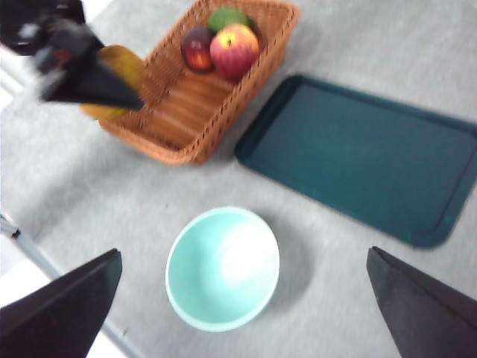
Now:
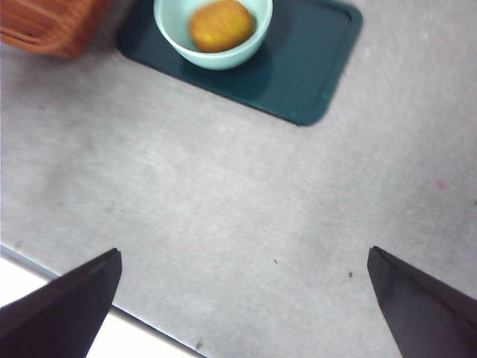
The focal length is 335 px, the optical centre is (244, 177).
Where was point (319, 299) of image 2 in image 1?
out of view
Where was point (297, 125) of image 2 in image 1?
[413, 246]
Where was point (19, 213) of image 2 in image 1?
[132, 301]
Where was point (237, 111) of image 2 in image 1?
[343, 224]
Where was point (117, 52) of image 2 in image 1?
[234, 160]
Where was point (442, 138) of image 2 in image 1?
out of view
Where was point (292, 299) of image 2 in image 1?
out of view
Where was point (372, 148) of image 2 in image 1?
out of view
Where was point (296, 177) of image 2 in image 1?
hidden
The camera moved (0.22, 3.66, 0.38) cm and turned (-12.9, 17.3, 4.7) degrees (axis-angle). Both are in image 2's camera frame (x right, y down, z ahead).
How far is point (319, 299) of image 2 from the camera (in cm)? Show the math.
Same point in image 1: out of view, so can't triangulate
Depth by eye: about 32.8 cm
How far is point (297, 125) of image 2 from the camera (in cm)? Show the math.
Same point in image 1: (413, 246)
Lens distortion: small
Without the rotation = (413, 246) rotated by (12.9, -17.3, -4.7) degrees = (300, 158)
Shift in y = 158 - 125 = 33 px
Pixels from centre = 158 - 177 = -19 px
Depth = (focal length * move down - pixels from centre * move ahead) / shift = (335 * 3.66 - (-19) * 0.38) / 33 = (1226.1 - (-7.22)) / 33 = 1233.32 / 33 = 37.4 cm
